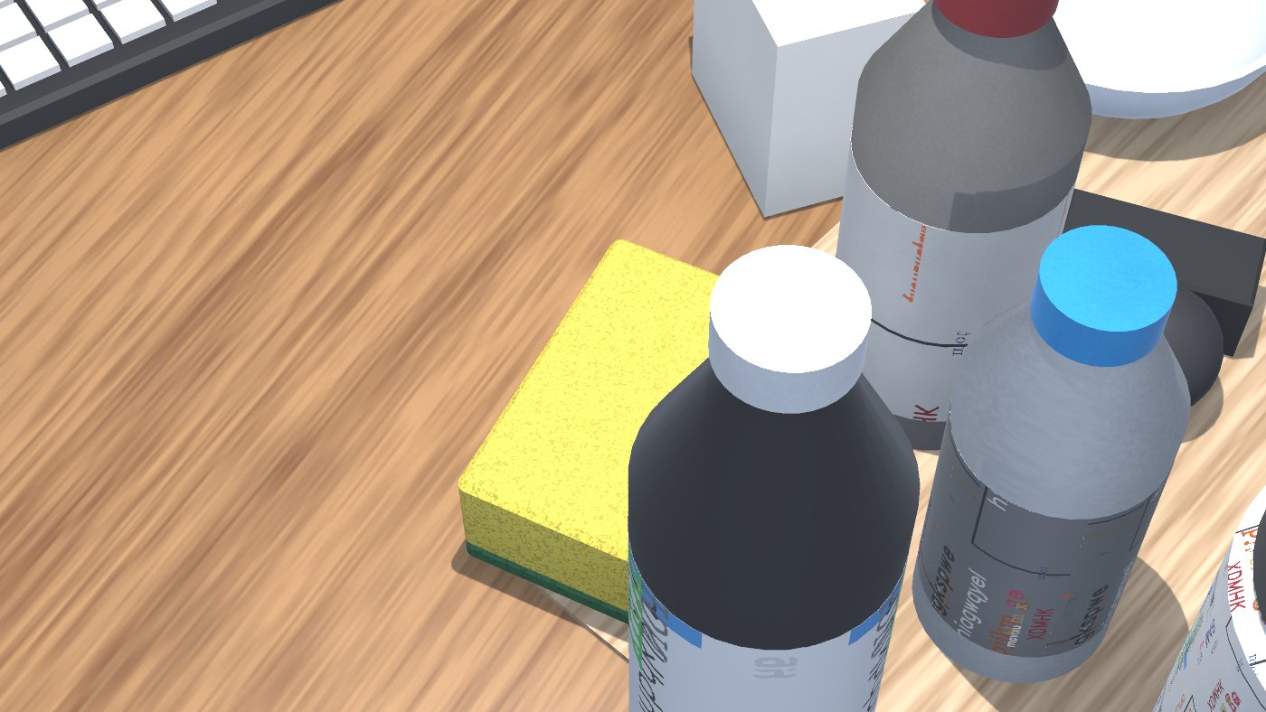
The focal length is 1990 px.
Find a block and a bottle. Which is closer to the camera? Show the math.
Block: at (789, 87), depth: about 58.7 cm
Bottle: at (1053, 461), depth: about 45.5 cm
Compare the depths: 45.5 < 58.7
Answer: bottle
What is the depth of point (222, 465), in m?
0.58
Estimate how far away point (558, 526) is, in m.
0.52
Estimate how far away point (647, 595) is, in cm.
42.6
